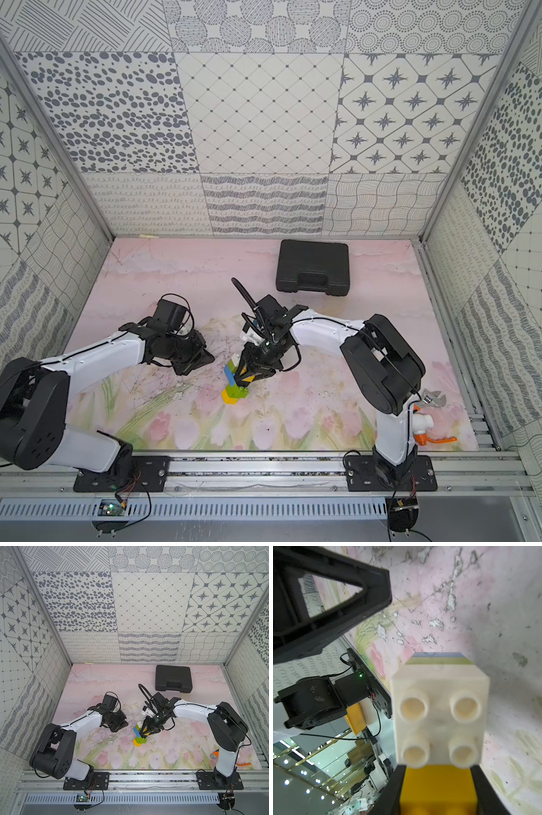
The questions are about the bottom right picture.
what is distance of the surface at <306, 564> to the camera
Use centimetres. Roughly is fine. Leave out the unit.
9
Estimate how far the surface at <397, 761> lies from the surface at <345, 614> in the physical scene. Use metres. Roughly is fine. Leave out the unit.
0.08
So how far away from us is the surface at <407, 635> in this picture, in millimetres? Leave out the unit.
166
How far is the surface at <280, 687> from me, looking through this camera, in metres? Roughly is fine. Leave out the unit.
0.66
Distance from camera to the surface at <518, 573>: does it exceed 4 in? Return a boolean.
False
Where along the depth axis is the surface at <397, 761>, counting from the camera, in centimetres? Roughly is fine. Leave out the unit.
7
